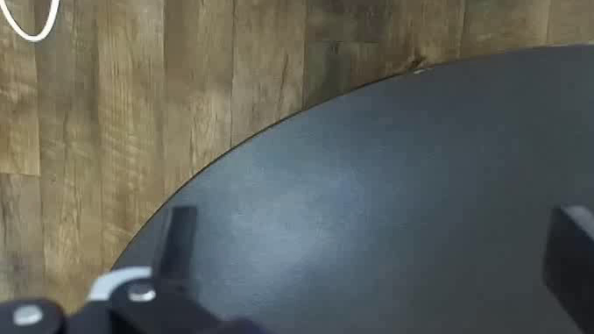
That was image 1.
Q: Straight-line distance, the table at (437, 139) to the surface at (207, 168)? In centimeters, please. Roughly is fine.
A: 21
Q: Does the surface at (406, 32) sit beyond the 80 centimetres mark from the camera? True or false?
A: true
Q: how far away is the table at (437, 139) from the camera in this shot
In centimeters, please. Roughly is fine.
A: 56
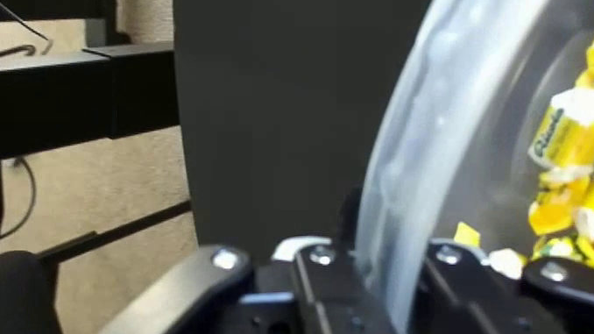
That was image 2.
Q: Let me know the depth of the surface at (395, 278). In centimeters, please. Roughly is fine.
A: 13
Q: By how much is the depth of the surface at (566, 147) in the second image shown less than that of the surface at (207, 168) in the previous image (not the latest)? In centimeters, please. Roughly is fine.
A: 42
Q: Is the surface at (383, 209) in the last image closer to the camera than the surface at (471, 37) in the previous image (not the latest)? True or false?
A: true
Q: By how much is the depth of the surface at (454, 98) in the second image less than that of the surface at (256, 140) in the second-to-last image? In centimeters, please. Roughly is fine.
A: 47
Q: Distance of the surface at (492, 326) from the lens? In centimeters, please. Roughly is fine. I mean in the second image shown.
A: 10
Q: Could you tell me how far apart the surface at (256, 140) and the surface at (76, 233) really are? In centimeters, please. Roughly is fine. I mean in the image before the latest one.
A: 114
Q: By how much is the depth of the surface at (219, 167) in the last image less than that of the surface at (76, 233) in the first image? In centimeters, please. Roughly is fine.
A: 121
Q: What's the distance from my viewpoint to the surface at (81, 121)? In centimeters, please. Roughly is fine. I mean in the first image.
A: 152
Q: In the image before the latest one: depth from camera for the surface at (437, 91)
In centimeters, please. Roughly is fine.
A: 56
